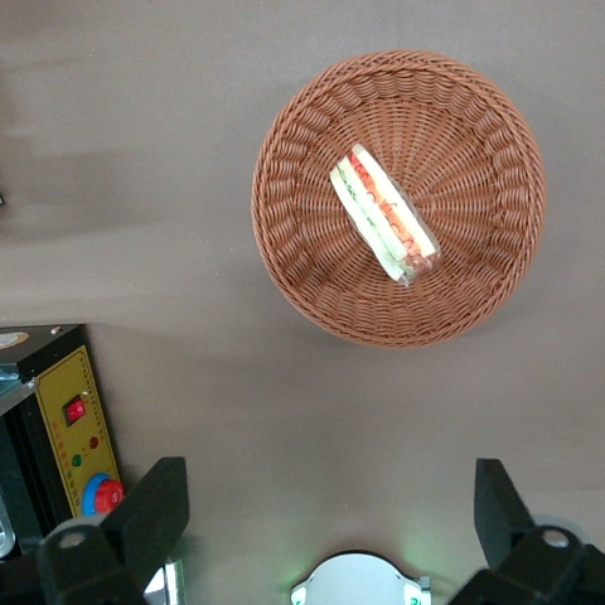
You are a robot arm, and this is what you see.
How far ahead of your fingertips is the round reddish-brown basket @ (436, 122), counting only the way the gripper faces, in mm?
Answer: Approximately 372 mm
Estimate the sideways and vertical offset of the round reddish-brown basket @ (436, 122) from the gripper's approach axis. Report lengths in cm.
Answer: Right 8.1 cm, up 18.4 cm
